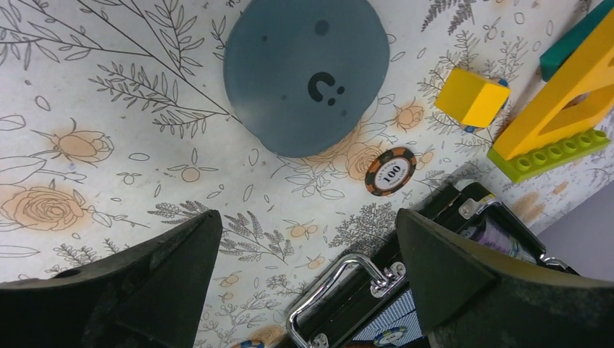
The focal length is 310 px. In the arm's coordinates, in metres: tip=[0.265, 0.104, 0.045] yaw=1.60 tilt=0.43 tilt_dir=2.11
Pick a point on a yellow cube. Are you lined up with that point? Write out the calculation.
Yellow cube: at (472, 97)
Spot straight below the gripper: (281, 166)
Error right in the picture ≈ 0.107 m
Error up in the picture ≈ 0.034 m
Picture right, in the arm's axes = (cos(yaw), sin(yaw)) = (cos(1.60), sin(1.60)) = (-0.029, 1.000)
Picture up, in the arm's axes = (-sin(yaw), cos(yaw)) = (-1.000, -0.029)
Move = error right × picture right + error up × picture up = 0.107 × (-0.029, 1.000) + 0.034 × (-1.000, -0.029) = (-0.037, 0.106) m
Goal = tip + move = (0.265, 0.104) + (-0.037, 0.106) = (0.228, 0.210) m
Length of the move = √((-0.037)² + 0.106²) = 0.112 m
Lined up (within 0.02 m)? 0.112 ≥ 0.02, so no
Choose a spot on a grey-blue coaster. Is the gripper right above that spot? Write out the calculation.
Grey-blue coaster: at (308, 57)
Spot straight below the gripper: (281, 166)
Error right in the picture ≈ 0.017 m
Error up in the picture ≈ 0.061 m
Picture right, in the arm's axes = (cos(yaw), sin(yaw)) = (cos(1.60), sin(1.60)) = (-0.029, 1.000)
Picture up, in the arm's axes = (-sin(yaw), cos(yaw)) = (-1.000, -0.029)
Move = error right × picture right + error up × picture up = 0.017 × (-0.029, 1.000) + 0.061 × (-1.000, -0.029) = (-0.061, 0.015) m
Goal = tip + move = (0.265, 0.104) + (-0.061, 0.015) = (0.204, 0.119) m
Length of the move = √((-0.061)² + 0.015²) = 0.063 m
Lined up (within 0.02 m)? 0.063 ≥ 0.02, so no
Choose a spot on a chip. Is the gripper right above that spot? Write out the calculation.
Chip: at (391, 170)
Spot straight below the gripper: (281, 166)
Error right in the picture ≈ 0.076 m
Error up in the picture ≈ -0.023 m
Picture right, in the arm's axes = (cos(yaw), sin(yaw)) = (cos(1.60), sin(1.60)) = (-0.029, 1.000)
Picture up, in the arm's axes = (-sin(yaw), cos(yaw)) = (-1.000, -0.029)
Move = error right × picture right + error up × picture up = 0.076 × (-0.029, 1.000) + (-0.023) × (-1.000, -0.029) = (0.021, 0.077) m
Goal = tip + move = (0.265, 0.104) + (0.021, 0.077) = (0.286, 0.181) m
Length of the move = √(0.021² + 0.077²) = 0.080 m
Lined up (within 0.02 m)? 0.080 ≥ 0.02, so no
